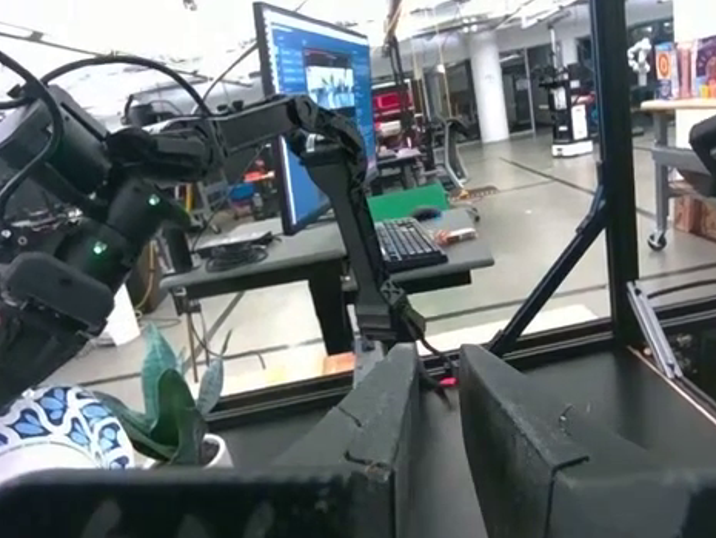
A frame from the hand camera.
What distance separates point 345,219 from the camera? 0.68 meters from the camera.
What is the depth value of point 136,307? Its depth is about 4.13 meters.
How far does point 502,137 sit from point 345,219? Looks like 4.97 meters.
